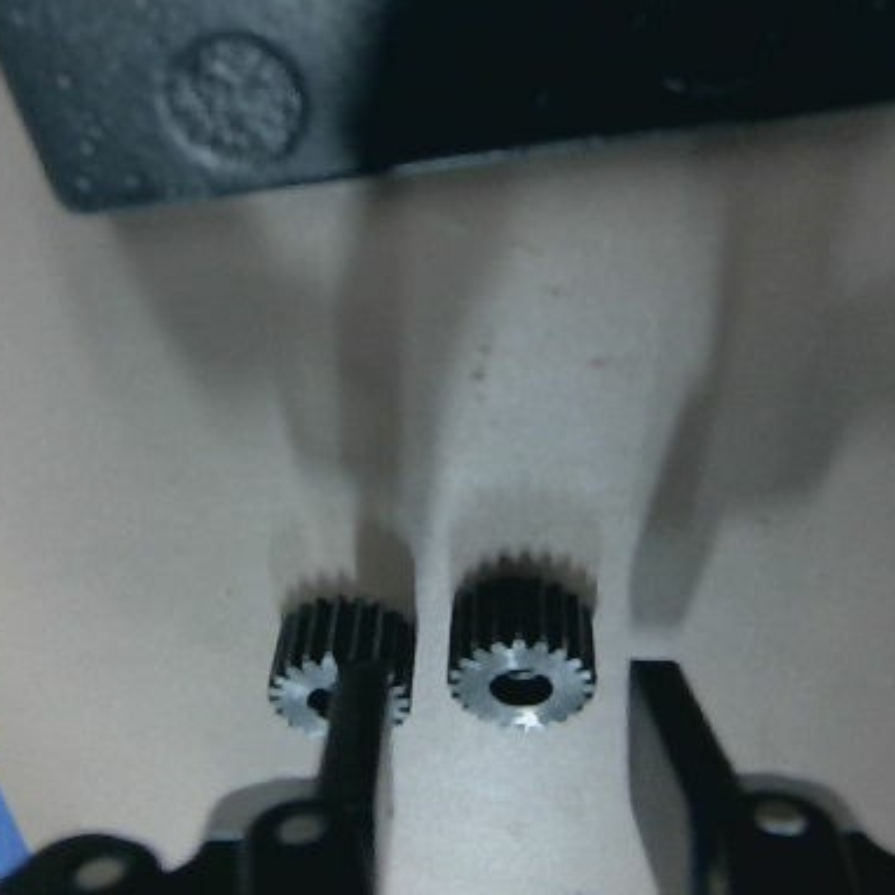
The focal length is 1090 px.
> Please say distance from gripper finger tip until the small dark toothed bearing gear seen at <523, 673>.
8 mm.
